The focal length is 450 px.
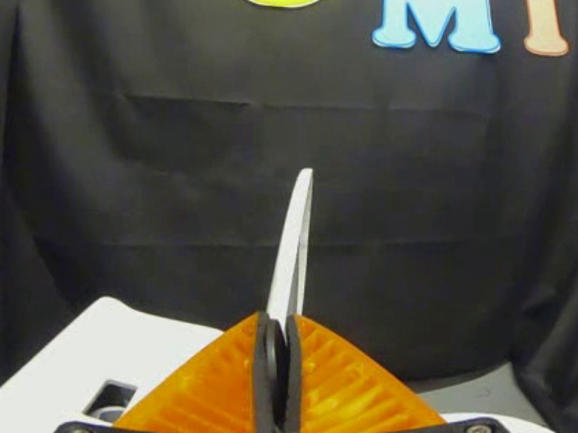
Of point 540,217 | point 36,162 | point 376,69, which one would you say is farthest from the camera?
point 540,217

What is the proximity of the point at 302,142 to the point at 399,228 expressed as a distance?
36.8 cm

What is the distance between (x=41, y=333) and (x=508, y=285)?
1330 mm

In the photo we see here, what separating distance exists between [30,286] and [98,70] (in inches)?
25.40

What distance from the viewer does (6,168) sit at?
3.036ft

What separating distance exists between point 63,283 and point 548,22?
1.650m

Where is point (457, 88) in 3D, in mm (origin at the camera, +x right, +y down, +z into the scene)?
(464, -384, 1123)

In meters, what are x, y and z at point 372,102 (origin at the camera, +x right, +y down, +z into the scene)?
(0.215, -0.329, 1.103)

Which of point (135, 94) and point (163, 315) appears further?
point (163, 315)

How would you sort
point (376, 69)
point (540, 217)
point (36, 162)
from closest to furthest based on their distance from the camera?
point (36, 162) → point (376, 69) → point (540, 217)

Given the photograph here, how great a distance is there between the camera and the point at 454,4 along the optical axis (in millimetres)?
1078

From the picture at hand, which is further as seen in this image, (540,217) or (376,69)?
(540,217)

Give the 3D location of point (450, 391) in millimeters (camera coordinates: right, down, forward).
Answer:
(467, 620, 1200)

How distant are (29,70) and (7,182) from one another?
308mm

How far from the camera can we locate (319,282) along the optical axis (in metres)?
1.165

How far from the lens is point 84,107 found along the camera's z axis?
0.963 m

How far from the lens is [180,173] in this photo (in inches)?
41.85

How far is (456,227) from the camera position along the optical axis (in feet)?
3.917

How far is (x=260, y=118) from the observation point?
107.0 cm

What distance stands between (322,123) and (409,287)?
567 millimetres

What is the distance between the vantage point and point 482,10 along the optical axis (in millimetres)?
1088

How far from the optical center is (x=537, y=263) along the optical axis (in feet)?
4.219
